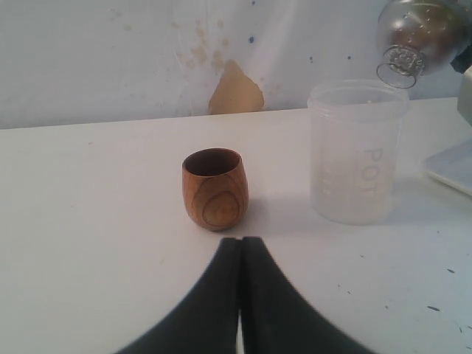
How much is the width of the wooden cup at (214, 189)?
a. 0.038 m
b. 0.125 m
c. 0.227 m
d. 0.069 m

d

